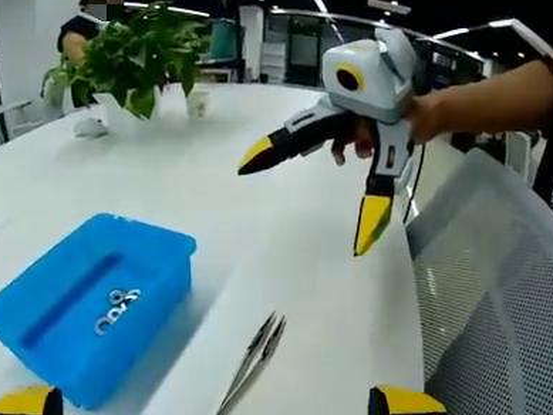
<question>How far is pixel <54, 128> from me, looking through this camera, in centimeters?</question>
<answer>83.2</answer>
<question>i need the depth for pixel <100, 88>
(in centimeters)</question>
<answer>51.5</answer>
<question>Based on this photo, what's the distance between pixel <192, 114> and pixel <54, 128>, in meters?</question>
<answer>0.531</answer>
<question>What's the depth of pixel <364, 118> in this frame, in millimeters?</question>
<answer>281</answer>
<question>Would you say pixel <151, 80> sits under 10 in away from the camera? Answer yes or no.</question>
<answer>No.</answer>
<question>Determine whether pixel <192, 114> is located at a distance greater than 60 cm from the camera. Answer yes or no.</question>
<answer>Yes.</answer>
